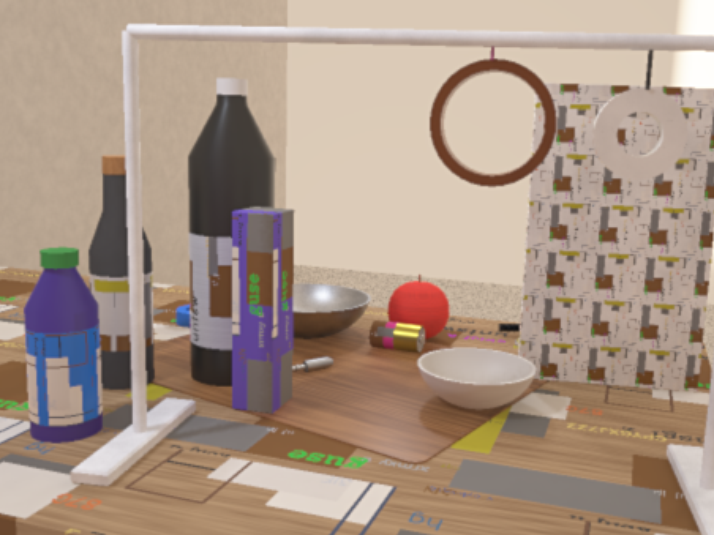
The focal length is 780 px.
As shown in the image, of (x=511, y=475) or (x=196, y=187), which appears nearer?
(x=511, y=475)

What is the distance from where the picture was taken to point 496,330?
1.06 m

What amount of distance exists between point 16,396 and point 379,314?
50.9cm

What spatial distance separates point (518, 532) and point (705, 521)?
5.10 inches

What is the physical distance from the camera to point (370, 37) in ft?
1.86

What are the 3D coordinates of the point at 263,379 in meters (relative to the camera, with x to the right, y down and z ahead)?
(-0.087, 0.105, 0.735)

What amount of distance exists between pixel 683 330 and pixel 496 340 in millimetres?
261

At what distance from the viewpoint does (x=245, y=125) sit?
0.79 meters

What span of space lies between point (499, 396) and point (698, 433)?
0.616ft

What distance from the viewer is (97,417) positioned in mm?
692

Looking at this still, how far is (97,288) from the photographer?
0.78 metres

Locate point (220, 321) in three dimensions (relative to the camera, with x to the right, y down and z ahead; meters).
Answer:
(-0.138, 0.054, 0.798)

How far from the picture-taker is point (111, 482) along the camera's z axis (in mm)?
597

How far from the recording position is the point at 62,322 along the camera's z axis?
655mm

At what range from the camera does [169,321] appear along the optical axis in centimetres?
107.1

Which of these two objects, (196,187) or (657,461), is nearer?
(657,461)

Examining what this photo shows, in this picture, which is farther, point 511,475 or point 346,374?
point 346,374
